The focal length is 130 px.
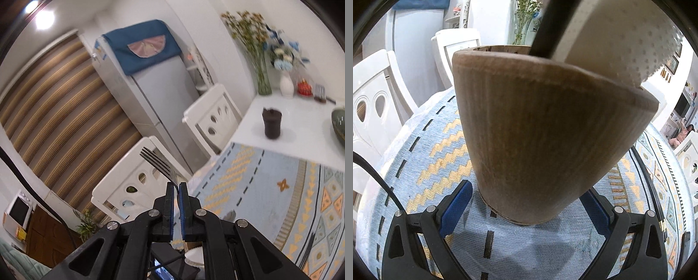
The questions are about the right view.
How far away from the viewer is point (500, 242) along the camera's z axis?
0.309ft

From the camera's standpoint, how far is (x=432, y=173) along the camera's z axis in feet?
0.41

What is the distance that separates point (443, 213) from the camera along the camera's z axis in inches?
2.37

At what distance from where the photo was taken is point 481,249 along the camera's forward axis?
85 millimetres

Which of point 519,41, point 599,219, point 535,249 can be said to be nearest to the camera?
point 599,219

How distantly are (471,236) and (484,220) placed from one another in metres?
0.02

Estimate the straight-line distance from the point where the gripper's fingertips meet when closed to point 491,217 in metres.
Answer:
0.05

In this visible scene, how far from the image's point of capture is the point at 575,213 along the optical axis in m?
0.12

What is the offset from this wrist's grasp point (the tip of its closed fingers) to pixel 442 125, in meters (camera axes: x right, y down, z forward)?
(-0.127, -0.065, 0.049)

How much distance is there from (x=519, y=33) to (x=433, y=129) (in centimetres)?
82.5

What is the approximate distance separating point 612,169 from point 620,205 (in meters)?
0.06

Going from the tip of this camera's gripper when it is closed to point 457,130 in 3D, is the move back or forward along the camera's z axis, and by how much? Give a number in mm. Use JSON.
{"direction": "forward", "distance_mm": 46}

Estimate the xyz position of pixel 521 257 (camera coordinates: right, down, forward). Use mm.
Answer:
(-1, 101, 86)

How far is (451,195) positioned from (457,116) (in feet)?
0.50

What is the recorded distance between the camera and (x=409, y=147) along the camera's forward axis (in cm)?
13.8

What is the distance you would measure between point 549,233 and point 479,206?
0.238ft

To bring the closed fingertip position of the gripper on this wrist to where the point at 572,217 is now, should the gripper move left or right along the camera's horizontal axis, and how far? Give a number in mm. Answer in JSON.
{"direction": "right", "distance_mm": 53}

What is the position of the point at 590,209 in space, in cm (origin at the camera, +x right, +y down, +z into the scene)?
(5.2, 5.1, 8.6)

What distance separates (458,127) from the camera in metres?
0.18

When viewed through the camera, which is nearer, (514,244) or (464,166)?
(514,244)

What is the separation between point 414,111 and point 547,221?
44.1cm

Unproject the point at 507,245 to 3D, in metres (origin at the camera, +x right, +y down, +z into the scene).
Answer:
(-0.014, 0.090, 0.093)

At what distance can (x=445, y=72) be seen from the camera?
13.15 inches

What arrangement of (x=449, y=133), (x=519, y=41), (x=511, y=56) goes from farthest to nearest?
(x=519, y=41) > (x=449, y=133) > (x=511, y=56)

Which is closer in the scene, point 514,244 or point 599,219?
point 599,219

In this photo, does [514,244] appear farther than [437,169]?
No

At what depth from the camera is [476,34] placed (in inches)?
18.77
